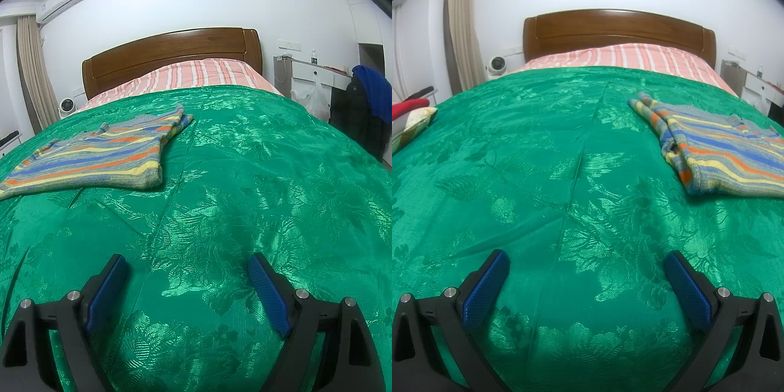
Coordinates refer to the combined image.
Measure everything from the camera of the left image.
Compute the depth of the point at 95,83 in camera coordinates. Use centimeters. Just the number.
150.1
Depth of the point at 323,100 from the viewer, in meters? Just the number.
1.107
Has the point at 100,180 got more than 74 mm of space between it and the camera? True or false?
True.
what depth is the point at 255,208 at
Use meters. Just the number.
0.128
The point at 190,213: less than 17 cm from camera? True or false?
True.
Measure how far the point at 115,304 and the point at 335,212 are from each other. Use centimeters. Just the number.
15.9
